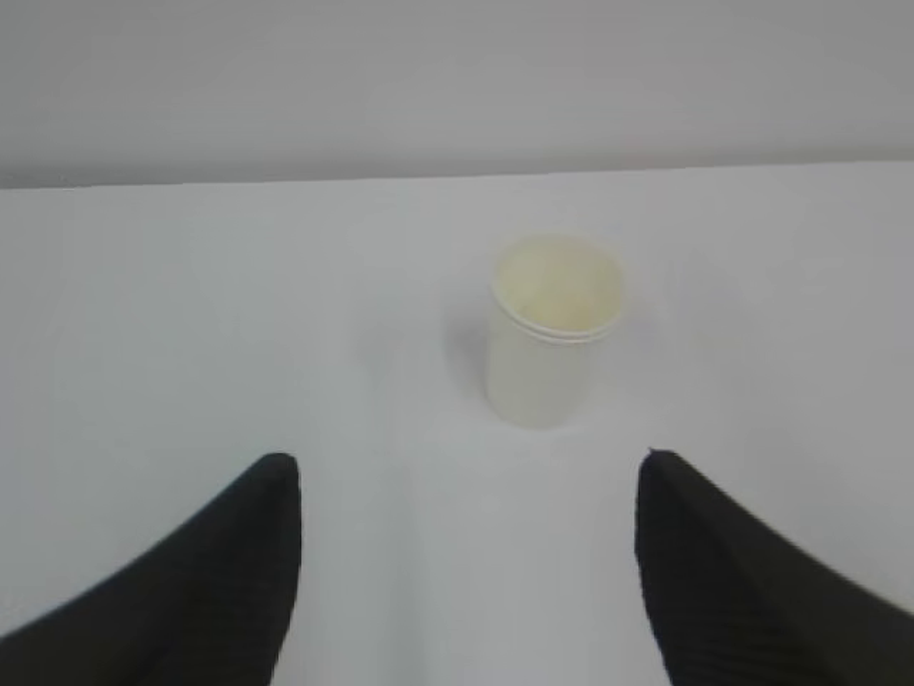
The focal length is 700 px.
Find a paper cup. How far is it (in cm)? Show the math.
Position in the image: (557, 285)
Edges: (548, 426), (561, 236)
Apparent span = √((561 - 548)² + (426 - 236)²) = 190 px
Actual span ≈ 9.8 cm
Depth = focal length · actual span / apparent span = 700 · 9.8 / 190 = 36.1 cm
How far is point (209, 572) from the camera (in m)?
0.083
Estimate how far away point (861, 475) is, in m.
0.361
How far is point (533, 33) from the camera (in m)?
0.483
